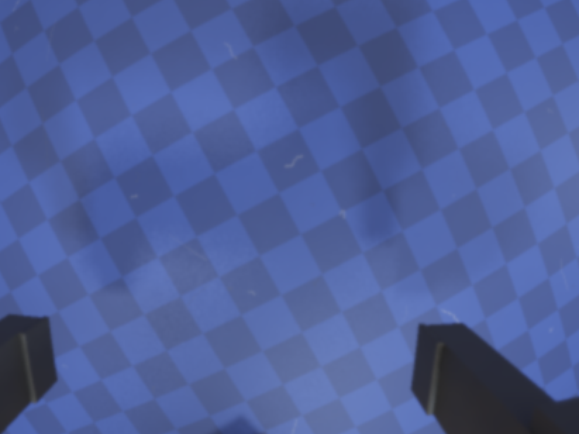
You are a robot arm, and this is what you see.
Depth estimate for the point at (268, 236), please. (in m) Number only.
0.177
Less than 0.3 meters from the camera: is that where the point at (355, 296) is? Reply YES or NO.
YES
Please tell me the depth of the point at (445, 197) as seen from the camera. (in m) Number only.
0.177
I'd like the distance from the camera to the point at (320, 159). (in m) Number only.
0.174
Report the point-to-point distance between the point at (320, 159) and the point at (203, 354). (in m) Number only.
0.095
Give me the depth of the point at (107, 37). (in m) Number only.
0.164
How far back from the lens is the point at (203, 354) in m? Number only.
0.183
